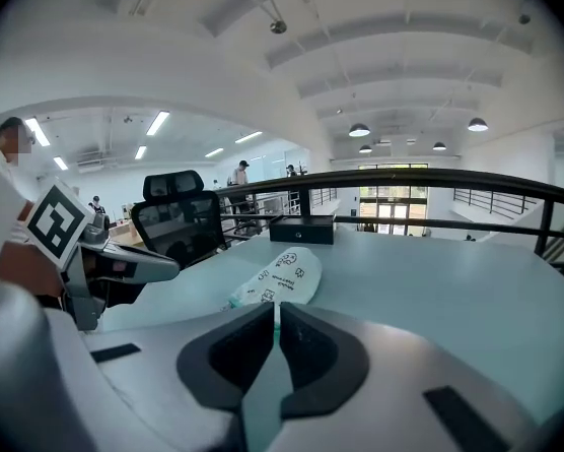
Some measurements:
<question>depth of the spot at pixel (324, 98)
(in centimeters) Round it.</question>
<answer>361 centimeters</answer>
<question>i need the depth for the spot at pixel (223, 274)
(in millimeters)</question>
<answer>398 millimeters</answer>
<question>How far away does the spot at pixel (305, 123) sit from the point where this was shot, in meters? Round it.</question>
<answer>4.11 meters</answer>
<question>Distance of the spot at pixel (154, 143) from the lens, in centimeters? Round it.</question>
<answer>349 centimeters</answer>
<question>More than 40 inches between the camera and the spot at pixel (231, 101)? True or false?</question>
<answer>true</answer>
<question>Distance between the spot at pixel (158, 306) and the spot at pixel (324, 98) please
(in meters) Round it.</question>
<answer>5.36 meters</answer>
